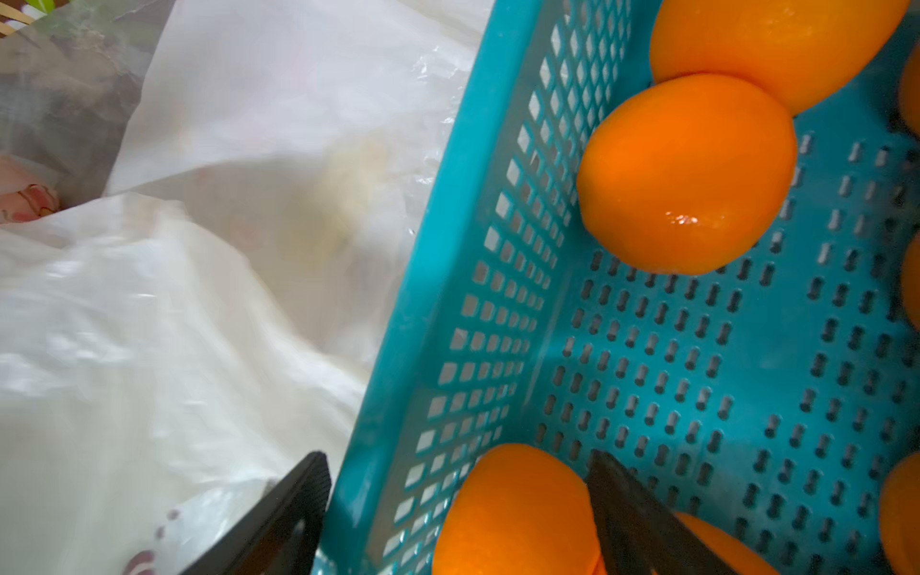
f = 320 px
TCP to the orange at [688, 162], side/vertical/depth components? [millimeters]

right: 77 / up: 74 / forward: 53

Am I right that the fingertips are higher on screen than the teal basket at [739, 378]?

no

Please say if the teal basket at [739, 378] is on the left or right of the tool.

right

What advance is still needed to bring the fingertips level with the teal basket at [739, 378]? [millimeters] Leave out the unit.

51

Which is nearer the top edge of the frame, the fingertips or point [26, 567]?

the fingertips

